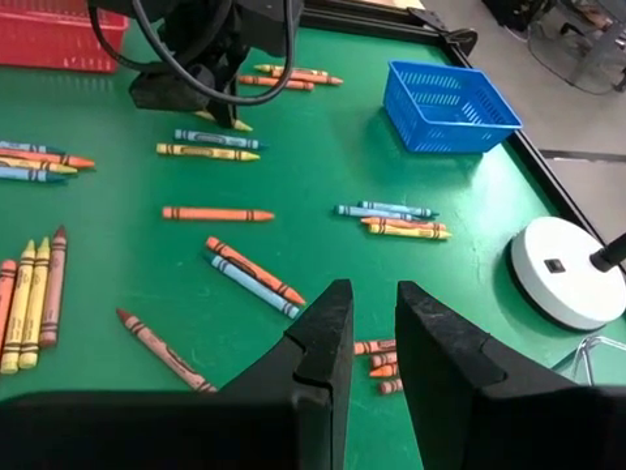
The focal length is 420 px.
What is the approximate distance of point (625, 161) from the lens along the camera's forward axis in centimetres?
250.8

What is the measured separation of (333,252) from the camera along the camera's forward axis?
37.9 cm

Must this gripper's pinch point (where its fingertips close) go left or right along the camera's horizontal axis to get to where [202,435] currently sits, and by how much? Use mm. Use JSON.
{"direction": "left", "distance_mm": 27}

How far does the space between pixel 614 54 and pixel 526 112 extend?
1348mm

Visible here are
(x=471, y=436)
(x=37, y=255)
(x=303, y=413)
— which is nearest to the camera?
(x=303, y=413)

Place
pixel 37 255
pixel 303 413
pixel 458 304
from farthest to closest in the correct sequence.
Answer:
pixel 458 304
pixel 37 255
pixel 303 413

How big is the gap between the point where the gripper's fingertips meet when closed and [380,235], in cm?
30.3

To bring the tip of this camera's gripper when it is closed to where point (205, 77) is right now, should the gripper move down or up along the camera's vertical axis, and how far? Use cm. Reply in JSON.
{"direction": "up", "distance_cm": 13.5}

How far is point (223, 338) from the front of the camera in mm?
307

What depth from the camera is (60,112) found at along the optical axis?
387 mm

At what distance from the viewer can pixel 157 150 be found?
38.9 centimetres

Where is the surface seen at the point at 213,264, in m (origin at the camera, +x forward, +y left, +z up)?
(0.336, 0.077, -0.023)

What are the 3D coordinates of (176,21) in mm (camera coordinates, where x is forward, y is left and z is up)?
(332, 105, 165)

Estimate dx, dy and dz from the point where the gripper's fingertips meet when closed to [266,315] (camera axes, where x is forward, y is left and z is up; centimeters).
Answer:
(21.9, 5.2, -4.3)

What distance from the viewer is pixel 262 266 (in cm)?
35.1

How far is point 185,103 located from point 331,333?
28.4 cm

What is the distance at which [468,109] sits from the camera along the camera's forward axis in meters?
0.568

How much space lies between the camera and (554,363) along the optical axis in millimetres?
370

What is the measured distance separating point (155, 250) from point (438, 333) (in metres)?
0.295

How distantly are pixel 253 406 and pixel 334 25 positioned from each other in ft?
2.168

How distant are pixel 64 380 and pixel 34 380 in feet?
0.051

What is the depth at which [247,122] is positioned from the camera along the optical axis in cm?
45.0

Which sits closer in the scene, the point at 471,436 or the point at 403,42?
the point at 471,436

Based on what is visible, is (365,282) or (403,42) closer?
(365,282)

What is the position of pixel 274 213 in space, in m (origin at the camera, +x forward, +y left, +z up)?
(0.387, 0.034, 0.020)

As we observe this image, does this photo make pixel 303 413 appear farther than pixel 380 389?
No

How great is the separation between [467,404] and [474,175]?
19.12 inches
